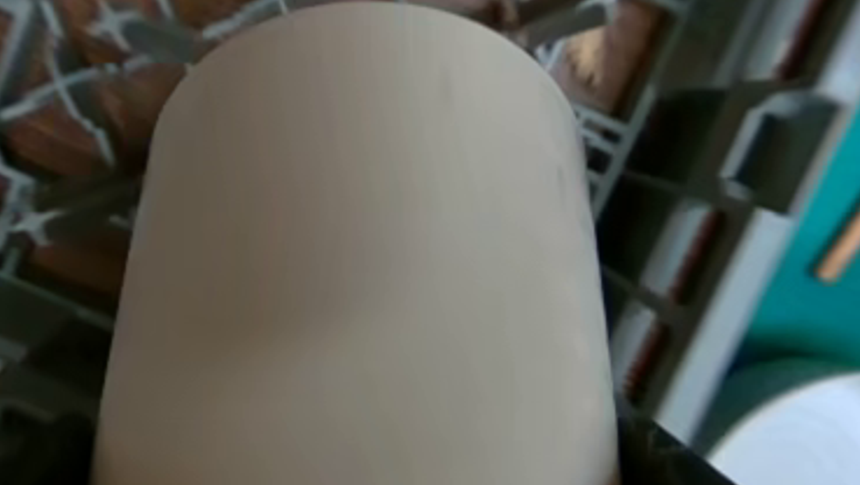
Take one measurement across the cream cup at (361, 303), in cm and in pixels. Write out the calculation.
Actual size ≈ 5.6 cm
Opposite edges: (122, 303), (602, 303)
Apparent size = 602 - 122 = 480 px
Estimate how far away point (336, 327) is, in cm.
7.3
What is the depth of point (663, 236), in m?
0.21
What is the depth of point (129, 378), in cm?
8.1
